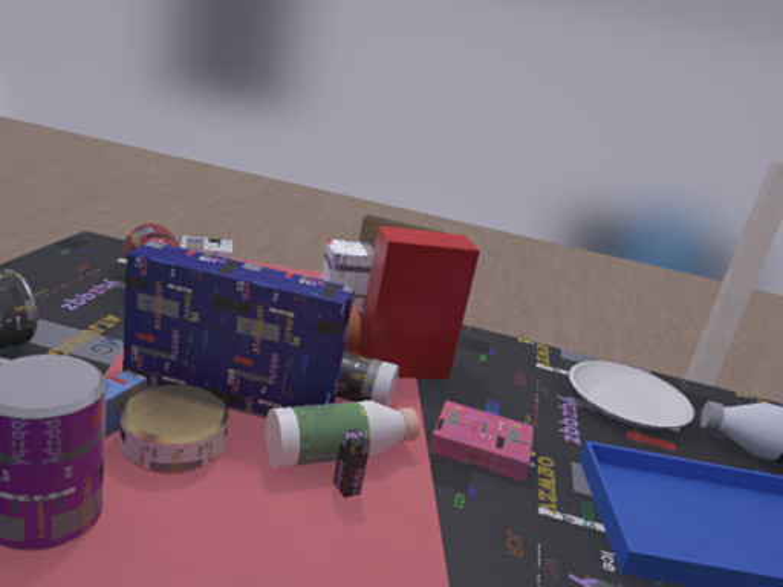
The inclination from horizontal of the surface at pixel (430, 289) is 90 degrees.
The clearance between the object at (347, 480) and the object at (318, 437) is 0.4 inches.
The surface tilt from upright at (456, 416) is 90 degrees.
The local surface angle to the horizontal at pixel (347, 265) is 90 degrees.
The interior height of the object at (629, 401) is 0.7 inches.
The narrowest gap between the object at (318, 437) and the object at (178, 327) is 0.3 inches.
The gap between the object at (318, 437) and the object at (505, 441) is 0.7 inches.
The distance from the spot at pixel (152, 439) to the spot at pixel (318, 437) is 5.1 inches.
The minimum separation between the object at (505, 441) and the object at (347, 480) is 3.6 inches.
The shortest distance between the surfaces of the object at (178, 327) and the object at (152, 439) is 1.0 inches.
